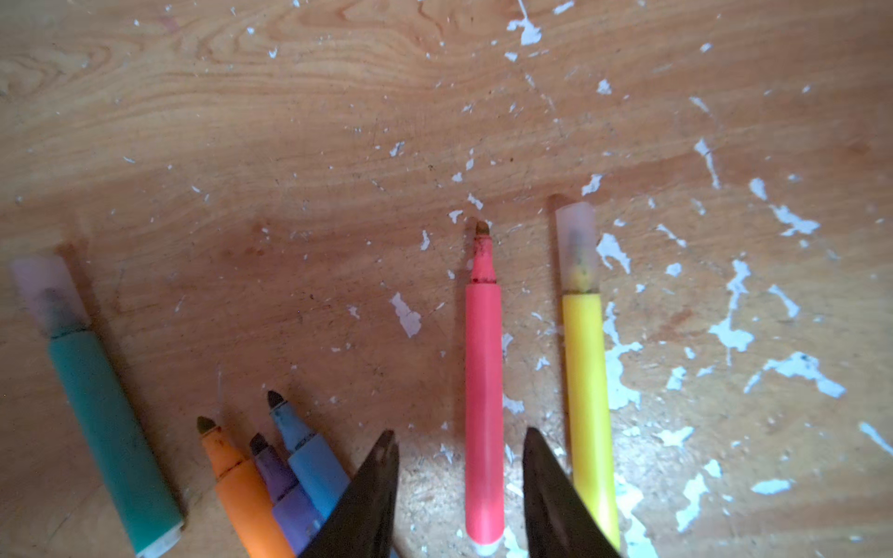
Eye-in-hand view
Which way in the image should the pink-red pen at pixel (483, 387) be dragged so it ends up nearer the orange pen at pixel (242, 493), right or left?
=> left
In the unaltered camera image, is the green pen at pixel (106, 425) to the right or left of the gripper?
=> left
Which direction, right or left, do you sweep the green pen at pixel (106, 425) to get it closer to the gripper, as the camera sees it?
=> right
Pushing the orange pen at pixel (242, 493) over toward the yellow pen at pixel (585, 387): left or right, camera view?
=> right
